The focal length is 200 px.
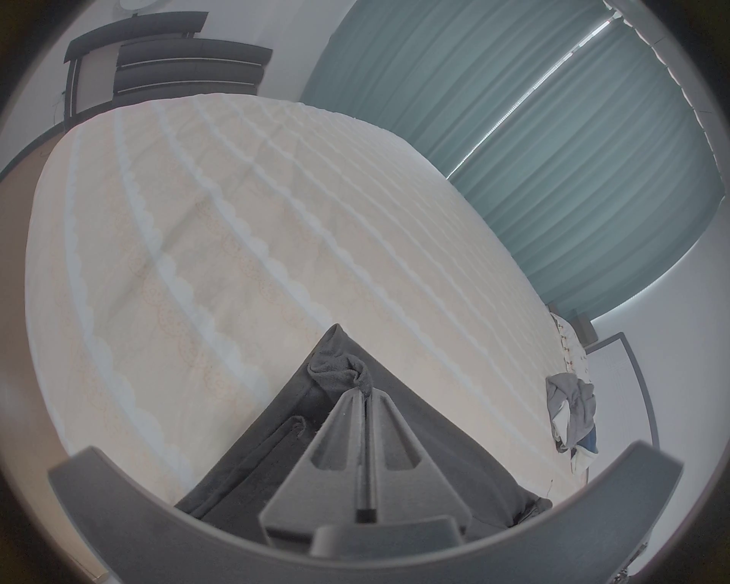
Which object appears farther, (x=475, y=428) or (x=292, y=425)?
(x=475, y=428)

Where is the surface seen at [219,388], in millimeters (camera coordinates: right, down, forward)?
(-95, 64, 104)

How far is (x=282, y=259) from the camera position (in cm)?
17.9

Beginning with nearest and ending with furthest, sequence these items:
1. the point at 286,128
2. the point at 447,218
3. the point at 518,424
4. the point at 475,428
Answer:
the point at 475,428 → the point at 518,424 → the point at 286,128 → the point at 447,218

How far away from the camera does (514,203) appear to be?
1095mm

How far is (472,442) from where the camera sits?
17.3 cm

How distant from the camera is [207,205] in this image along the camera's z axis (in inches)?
6.13

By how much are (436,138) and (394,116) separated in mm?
374

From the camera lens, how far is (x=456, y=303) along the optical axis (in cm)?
31.4

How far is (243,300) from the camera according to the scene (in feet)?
0.47

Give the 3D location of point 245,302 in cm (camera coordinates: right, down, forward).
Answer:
(-9.3, 0.8, 14.2)

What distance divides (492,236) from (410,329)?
967 mm

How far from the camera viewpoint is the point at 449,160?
118.1 cm

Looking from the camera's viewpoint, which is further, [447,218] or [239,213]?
[447,218]

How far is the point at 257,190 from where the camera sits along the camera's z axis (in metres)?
0.20

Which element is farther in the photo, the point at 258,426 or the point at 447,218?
the point at 447,218

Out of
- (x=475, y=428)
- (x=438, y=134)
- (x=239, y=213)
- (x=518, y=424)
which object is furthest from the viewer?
(x=438, y=134)

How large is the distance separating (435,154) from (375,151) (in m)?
1.01

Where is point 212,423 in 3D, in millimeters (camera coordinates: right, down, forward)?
(-94, 82, 90)

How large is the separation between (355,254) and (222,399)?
0.20 metres

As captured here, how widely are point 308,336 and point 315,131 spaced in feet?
1.56

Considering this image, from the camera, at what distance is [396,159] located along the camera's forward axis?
61.0 cm

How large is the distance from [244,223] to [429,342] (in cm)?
24.6
